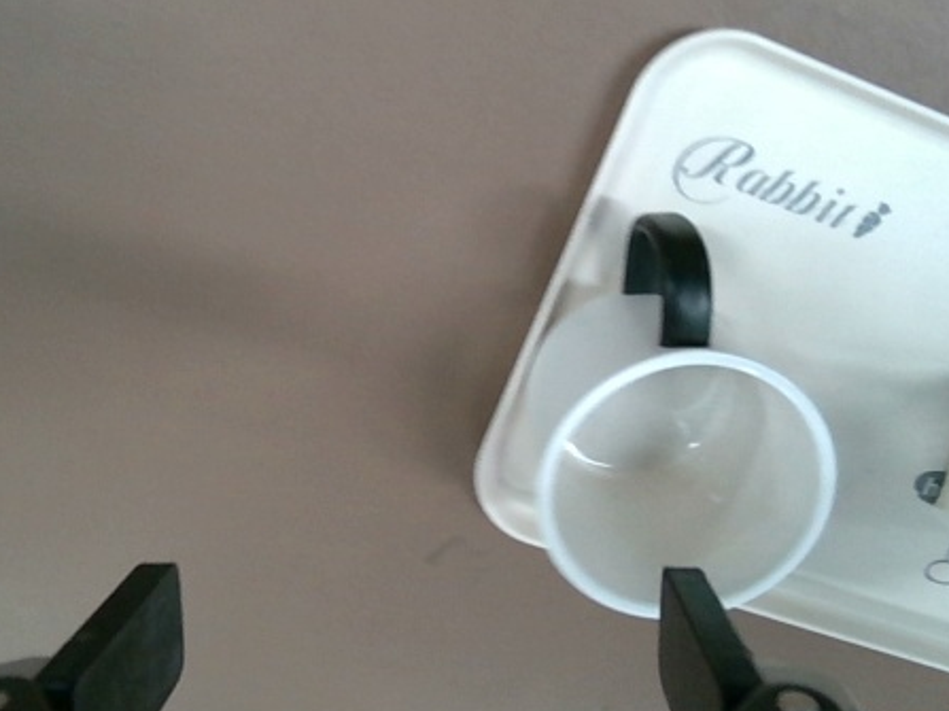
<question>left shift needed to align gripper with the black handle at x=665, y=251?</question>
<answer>no</answer>
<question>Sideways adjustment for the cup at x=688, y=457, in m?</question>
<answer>0.101 m right</answer>
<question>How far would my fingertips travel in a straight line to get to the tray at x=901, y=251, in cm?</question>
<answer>approx. 25.9 cm</answer>
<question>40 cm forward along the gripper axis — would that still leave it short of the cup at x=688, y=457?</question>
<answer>no</answer>
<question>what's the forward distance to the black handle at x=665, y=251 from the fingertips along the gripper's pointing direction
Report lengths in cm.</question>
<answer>approx. 10.0 cm</answer>
